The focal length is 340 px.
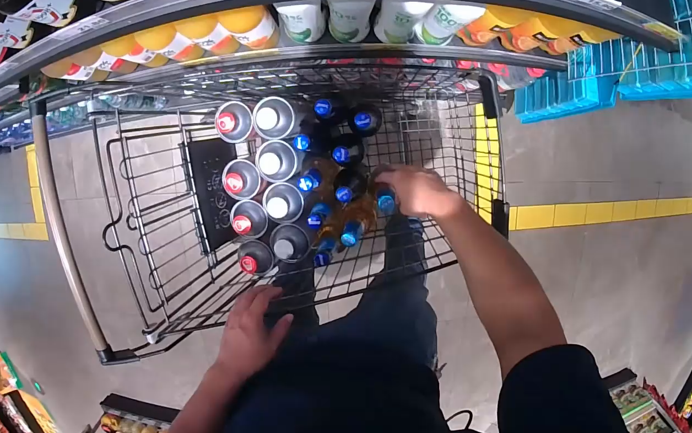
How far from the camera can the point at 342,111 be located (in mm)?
690

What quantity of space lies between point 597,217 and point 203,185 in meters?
1.676

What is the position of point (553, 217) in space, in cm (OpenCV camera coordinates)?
(93.3, 1.1, 132.3)

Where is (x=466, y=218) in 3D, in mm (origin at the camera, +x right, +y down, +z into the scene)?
(164, 4, 442)

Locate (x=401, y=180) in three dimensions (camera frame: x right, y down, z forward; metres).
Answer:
(0.089, -0.057, 0.537)

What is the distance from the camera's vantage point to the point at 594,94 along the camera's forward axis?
59.9 cm

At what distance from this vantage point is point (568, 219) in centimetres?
132.0

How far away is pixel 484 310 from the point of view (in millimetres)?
384

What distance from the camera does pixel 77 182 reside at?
4.068 feet

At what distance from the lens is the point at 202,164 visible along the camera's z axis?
62.6 centimetres

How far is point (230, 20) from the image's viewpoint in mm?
471

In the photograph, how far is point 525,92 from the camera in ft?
3.034

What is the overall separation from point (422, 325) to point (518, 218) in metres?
1.005

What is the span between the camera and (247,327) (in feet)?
1.428

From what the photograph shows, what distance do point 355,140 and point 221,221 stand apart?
32.0 cm

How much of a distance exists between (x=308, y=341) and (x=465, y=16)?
0.596 meters
